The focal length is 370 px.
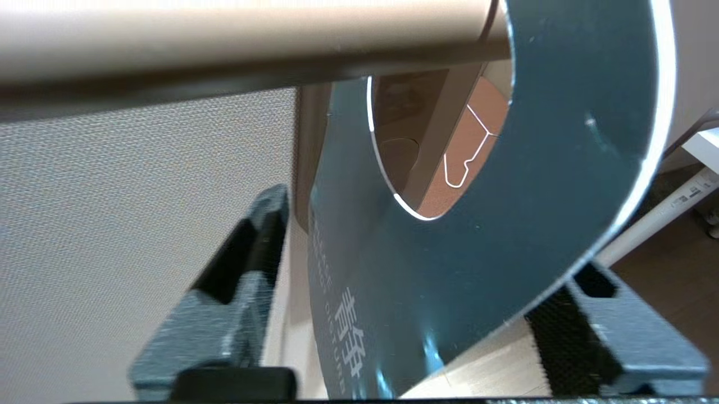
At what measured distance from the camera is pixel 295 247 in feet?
0.817

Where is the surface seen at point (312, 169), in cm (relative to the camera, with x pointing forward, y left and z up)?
(18.0, 2.3, 2.0)

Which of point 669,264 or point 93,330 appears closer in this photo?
point 93,330

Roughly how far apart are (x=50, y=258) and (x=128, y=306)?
6.2cm

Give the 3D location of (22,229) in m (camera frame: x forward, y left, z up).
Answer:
(0.146, 0.137, -0.008)

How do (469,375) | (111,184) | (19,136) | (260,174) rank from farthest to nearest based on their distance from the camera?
(469,375) → (260,174) → (111,184) → (19,136)

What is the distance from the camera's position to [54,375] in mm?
231

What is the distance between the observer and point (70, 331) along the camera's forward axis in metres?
0.207

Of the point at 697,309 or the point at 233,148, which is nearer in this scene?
the point at 233,148

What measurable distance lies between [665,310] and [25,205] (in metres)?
1.661

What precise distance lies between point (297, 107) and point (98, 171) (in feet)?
0.273

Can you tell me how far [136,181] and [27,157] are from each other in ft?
0.117

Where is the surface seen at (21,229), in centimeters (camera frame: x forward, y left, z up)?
(14.6, 13.7, -0.8)

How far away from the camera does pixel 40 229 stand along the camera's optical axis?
15.0cm

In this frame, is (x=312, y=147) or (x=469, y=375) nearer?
(x=312, y=147)

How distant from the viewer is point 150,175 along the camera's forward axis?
15.6 cm

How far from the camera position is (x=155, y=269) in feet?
0.661

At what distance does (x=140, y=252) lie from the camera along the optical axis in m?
0.186

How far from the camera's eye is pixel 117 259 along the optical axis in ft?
0.598

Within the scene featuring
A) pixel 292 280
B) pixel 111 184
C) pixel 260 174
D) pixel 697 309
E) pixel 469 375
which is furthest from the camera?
pixel 697 309

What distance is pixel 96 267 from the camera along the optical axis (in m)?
0.180

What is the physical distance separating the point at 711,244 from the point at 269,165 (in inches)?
77.66

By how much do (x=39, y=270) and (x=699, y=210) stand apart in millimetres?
2097
